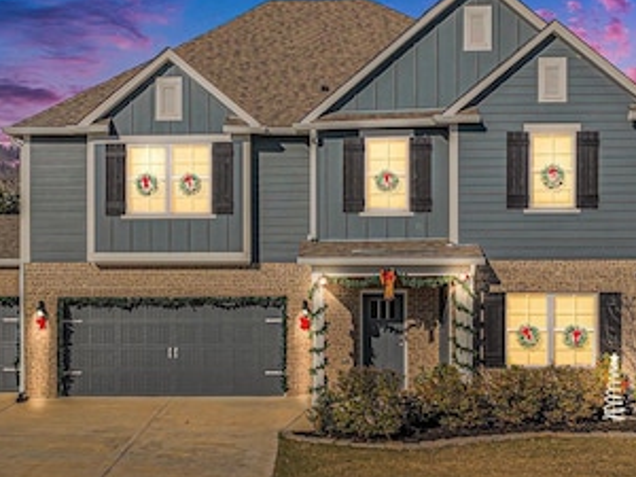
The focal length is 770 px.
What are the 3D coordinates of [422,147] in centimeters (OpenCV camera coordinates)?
(230, -200, 1707)

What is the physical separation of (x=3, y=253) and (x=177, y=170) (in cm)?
480

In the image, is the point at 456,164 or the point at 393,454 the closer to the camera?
the point at 393,454

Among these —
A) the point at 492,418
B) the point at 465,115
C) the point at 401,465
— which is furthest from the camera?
the point at 465,115

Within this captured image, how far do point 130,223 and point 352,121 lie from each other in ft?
18.2

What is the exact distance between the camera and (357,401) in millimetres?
13398

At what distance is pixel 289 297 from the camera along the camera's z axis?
17901 mm

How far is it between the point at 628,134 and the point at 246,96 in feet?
29.2

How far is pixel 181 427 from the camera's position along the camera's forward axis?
48.3 feet

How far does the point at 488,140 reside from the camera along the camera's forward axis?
1677 cm

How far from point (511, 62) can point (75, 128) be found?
9.77 m

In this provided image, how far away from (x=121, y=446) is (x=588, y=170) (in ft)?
36.1

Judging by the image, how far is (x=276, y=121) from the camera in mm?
18196

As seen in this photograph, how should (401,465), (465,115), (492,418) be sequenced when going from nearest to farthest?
1. (401,465)
2. (492,418)
3. (465,115)

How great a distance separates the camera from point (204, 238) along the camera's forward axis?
17.5m

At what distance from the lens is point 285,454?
41.2ft

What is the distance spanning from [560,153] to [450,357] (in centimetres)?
499

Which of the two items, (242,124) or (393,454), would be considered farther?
(242,124)

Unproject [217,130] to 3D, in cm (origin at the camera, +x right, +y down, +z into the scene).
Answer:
(-229, -245, 1756)

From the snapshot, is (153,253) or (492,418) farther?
(153,253)

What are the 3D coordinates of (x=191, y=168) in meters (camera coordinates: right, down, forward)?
(-2.88, -1.59, 17.61)

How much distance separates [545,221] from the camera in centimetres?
1672

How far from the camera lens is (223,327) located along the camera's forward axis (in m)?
18.0
